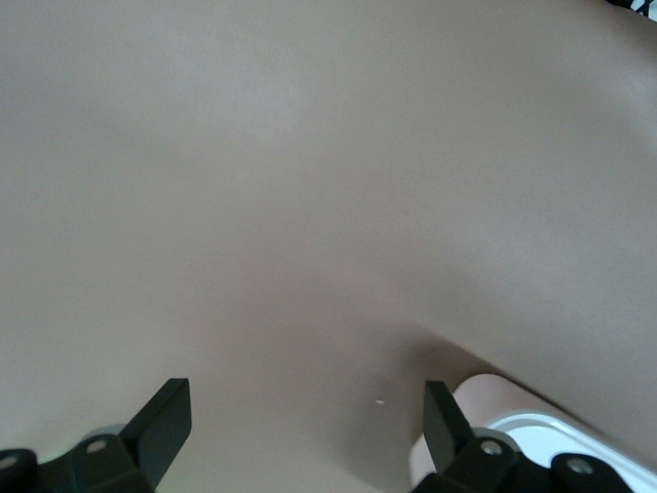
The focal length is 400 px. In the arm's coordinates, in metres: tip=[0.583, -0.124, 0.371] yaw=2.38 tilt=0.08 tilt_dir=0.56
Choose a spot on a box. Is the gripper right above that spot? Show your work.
Box: at (487, 395)
Where the gripper would land: (329, 251)
Gap right in the picture: about 0.190 m
Gap up in the picture: about -0.167 m
Picture right, in the arm's axes = (cos(yaw), sin(yaw)) = (cos(2.38), sin(2.38)) = (-0.724, 0.690)
Picture up, in the arm's axes = (-sin(yaw), cos(yaw)) = (-0.690, -0.724)
Move = gap right * picture right + gap up * picture up = 0.190 * (-0.724, 0.690) + (-0.167) * (-0.690, -0.724) = (-0.022, 0.252) m
Target = tip + move = (0.583, -0.124) + (-0.022, 0.252) = (0.561, 0.128) m
Distance to move = sqrt((-0.022)^2 + 0.252^2) = 0.253 m
Lined up (within 0.02 m)? 0.253 >= 0.02, so no
